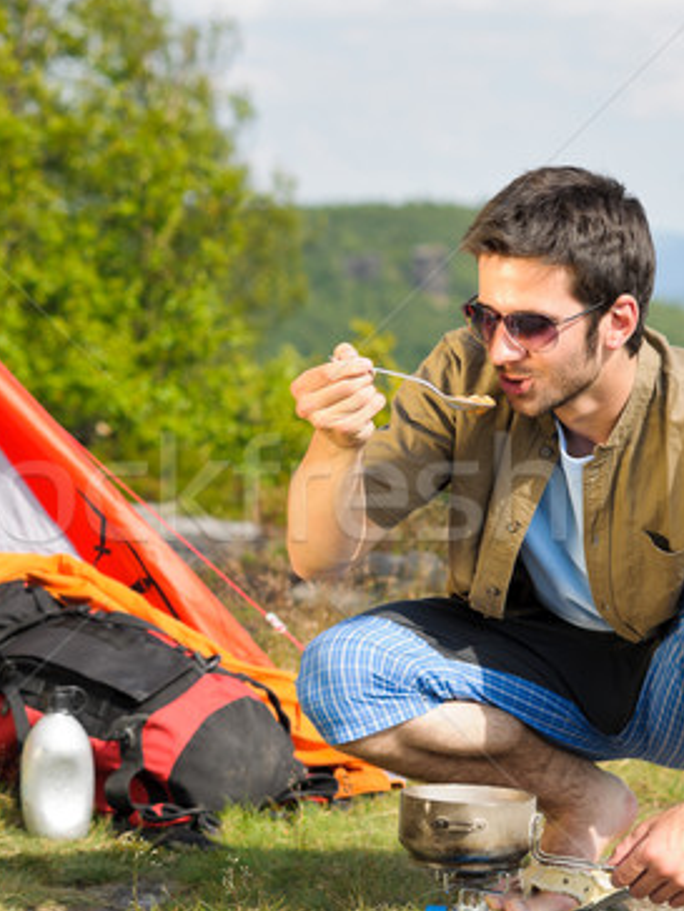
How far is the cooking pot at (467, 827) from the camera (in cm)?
195.4
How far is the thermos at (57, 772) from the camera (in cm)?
291.8
